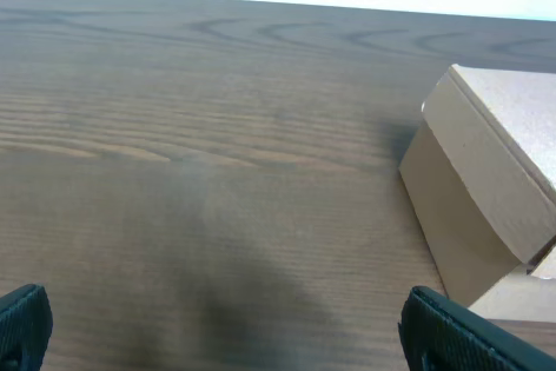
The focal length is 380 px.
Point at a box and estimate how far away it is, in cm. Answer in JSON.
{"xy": [498, 167], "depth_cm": 20.1}
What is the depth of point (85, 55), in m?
0.430
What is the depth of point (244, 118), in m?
0.365
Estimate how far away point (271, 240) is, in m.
0.269
